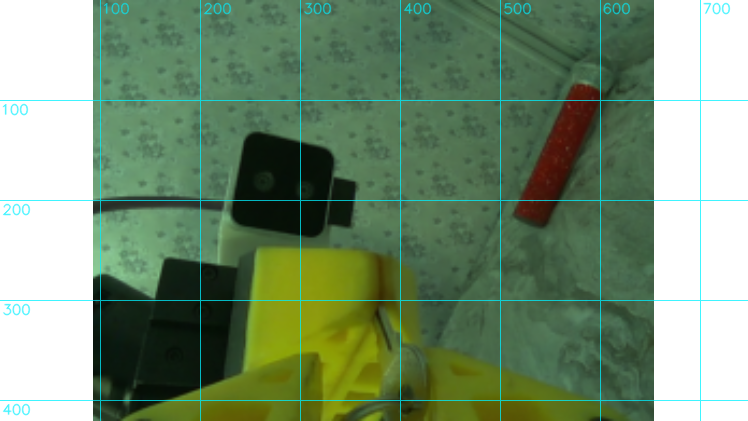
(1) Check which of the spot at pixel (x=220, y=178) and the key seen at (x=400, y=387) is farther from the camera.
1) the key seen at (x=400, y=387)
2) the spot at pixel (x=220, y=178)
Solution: 2
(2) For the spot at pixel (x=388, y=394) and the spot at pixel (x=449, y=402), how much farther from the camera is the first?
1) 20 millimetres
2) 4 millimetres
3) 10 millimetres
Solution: 1
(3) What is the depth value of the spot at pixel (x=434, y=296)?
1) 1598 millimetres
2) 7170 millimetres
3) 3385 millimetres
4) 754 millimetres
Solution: 4
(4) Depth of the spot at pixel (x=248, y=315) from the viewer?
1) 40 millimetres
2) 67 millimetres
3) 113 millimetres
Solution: 3
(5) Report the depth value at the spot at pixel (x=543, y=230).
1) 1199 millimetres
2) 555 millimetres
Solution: 2
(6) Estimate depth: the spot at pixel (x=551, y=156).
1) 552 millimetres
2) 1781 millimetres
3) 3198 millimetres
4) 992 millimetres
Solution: 1
